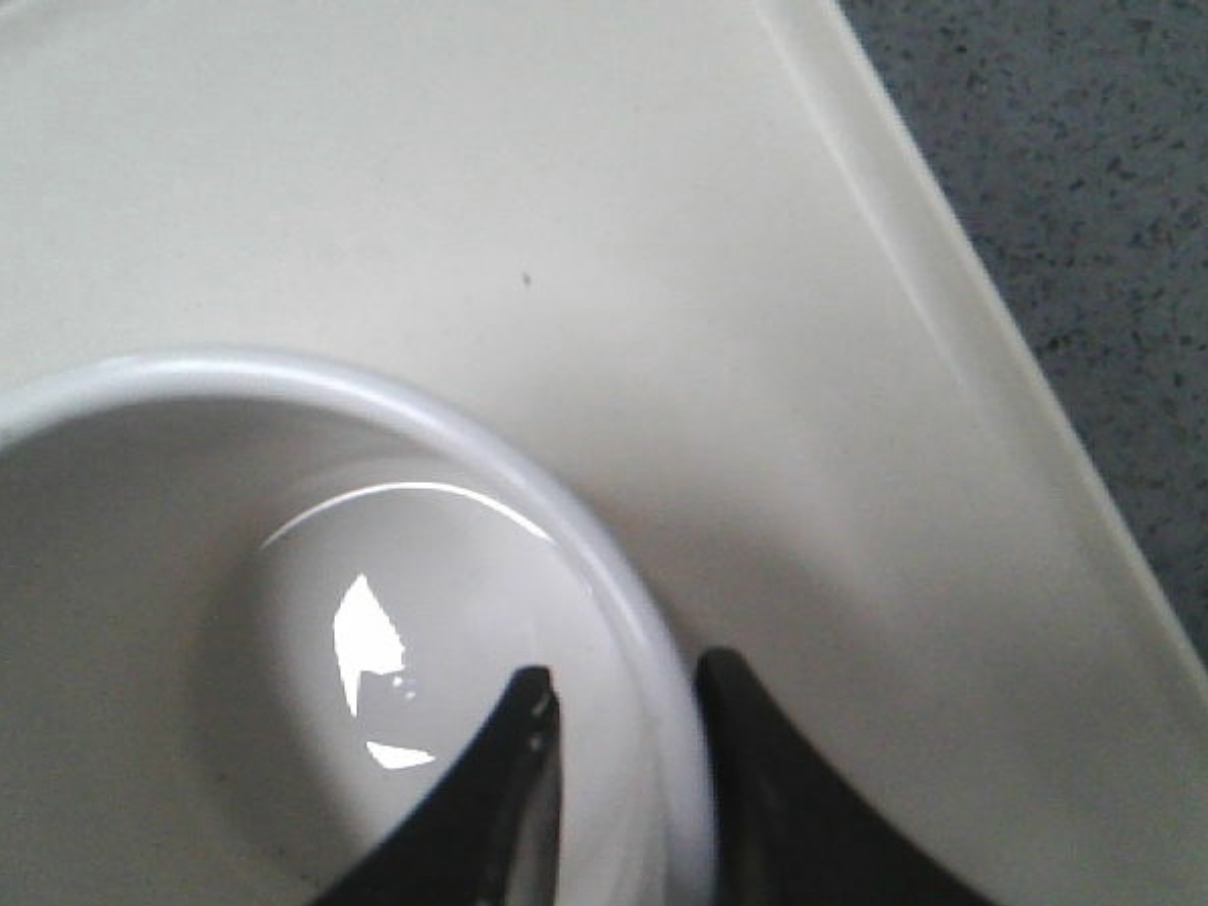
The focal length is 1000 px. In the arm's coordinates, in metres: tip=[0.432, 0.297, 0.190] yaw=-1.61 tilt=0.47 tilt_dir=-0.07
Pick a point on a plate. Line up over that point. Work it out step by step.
Plate: at (651, 234)
Where the gripper would land: (645, 737)
Gap right in the picture ≈ 0.005 m
Gap up in the picture ≈ 0.080 m
Picture right, in the arm's axes = (cos(yaw), sin(yaw)) = (cos(-1.61), sin(-1.61)) = (-0.039, -0.999)
Picture up, in the arm's axes = (-sin(yaw), cos(yaw)) = (0.999, -0.039)
Move = gap right × picture right + gap up × picture up = 0.005 × (-0.039, -0.999) + 0.080 × (0.999, -0.039) = (0.080, -0.008) m
New position = tip + move = (0.432, 0.297) + (0.080, -0.008) = (0.512, 0.289) m
Distance to move = √(0.080² + (-0.008)²) = 0.080 m
Lined up already (within 0.02 m)? 0.080 ≥ 0.02, so no
